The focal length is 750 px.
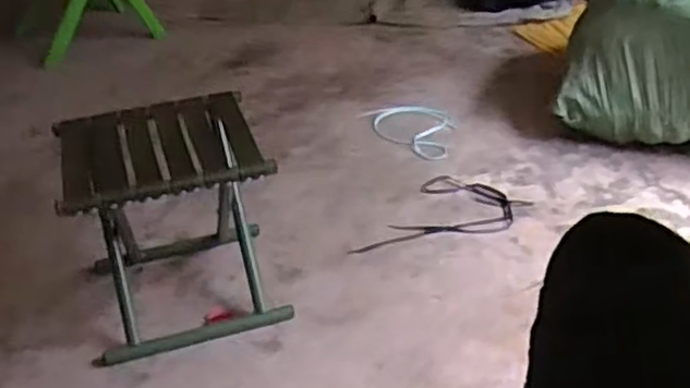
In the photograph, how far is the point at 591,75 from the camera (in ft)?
5.257

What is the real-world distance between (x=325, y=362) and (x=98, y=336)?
42.1 centimetres

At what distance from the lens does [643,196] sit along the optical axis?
1.512 metres

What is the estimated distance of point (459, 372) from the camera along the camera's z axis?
1.112 meters

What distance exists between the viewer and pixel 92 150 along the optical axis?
113.4 centimetres

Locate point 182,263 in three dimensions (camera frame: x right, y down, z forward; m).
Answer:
(-0.304, 0.130, 1.402)

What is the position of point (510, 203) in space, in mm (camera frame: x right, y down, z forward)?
(330, 18, 1497)

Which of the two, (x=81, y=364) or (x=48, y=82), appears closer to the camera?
(x=81, y=364)

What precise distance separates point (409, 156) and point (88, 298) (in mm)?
754

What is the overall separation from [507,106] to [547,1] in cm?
71.7

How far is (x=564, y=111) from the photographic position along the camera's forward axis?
1651 millimetres

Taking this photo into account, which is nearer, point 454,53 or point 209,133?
point 209,133

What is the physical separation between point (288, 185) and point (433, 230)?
0.351 metres

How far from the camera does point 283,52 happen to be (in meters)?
2.296

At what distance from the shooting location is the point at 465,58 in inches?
87.88

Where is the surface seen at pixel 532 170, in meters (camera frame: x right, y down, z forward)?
(0.401, -0.050, 1.612)

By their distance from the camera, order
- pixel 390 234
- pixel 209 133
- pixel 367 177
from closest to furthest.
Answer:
pixel 209 133
pixel 390 234
pixel 367 177

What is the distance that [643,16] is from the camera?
151.4 cm

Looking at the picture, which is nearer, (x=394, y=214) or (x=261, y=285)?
(x=261, y=285)

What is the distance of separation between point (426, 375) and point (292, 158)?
2.433 ft

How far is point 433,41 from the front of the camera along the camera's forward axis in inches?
92.13

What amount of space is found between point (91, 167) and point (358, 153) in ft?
2.456

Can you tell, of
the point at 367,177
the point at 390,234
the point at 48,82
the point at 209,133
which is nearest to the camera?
the point at 209,133
